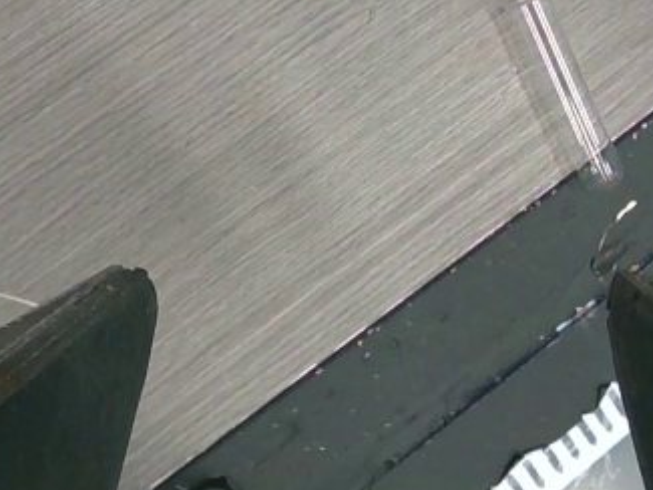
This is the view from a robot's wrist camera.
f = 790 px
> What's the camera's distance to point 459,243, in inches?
Around 14.5 inches.
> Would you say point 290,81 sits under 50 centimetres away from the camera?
Yes.
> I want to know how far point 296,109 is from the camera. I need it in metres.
Around 0.348 metres.
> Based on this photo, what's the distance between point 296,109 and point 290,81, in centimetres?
Around 1.3 centimetres.
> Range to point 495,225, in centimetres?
Around 36.9 centimetres.
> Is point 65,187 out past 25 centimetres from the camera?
Yes.
